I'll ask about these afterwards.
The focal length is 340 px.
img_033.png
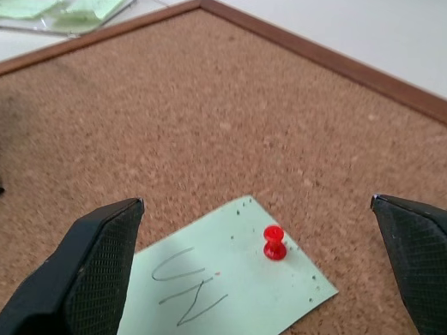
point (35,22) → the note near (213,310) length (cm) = 33
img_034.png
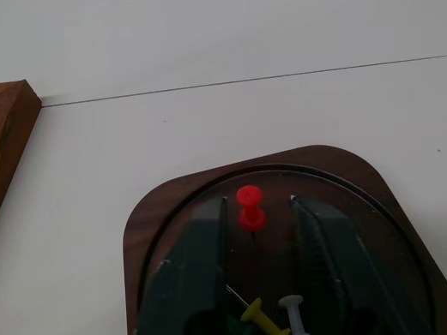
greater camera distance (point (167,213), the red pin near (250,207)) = point (167,213)
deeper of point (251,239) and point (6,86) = point (6,86)
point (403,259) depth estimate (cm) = 11
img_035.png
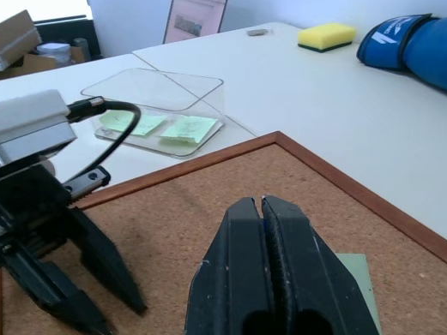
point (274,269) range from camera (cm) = 7
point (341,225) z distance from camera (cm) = 25
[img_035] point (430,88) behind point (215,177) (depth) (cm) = 19
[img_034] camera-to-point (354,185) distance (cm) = 13
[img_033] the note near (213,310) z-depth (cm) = 11
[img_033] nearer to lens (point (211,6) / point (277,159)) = point (277,159)
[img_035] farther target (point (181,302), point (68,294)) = point (181,302)
